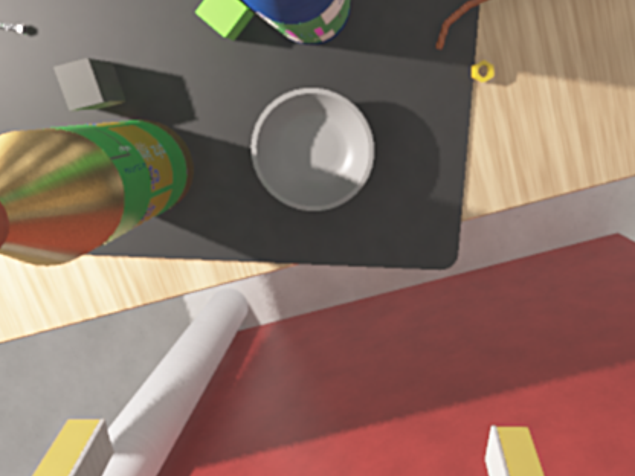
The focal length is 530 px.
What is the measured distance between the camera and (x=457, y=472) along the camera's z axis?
0.621 meters

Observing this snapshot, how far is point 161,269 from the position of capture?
40.9 centimetres

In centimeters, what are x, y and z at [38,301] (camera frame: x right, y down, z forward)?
(-20.8, 4.7, 42.4)

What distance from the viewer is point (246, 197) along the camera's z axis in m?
0.388

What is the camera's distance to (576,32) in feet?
1.112

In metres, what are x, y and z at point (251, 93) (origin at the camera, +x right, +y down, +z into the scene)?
(-0.045, -0.100, 0.368)

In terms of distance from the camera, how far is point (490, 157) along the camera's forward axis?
1.199 feet

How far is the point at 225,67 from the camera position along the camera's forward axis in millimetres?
366

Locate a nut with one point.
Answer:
[489, 67]

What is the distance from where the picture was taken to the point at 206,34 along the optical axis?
361 millimetres

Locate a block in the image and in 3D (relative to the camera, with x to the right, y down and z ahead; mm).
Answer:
[225, 12], at (-57, -141, 335)

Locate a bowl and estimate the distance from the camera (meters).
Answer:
(312, 148), 0.370 meters

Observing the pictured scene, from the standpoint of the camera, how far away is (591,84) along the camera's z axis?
0.346 meters

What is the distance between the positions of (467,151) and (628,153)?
114mm
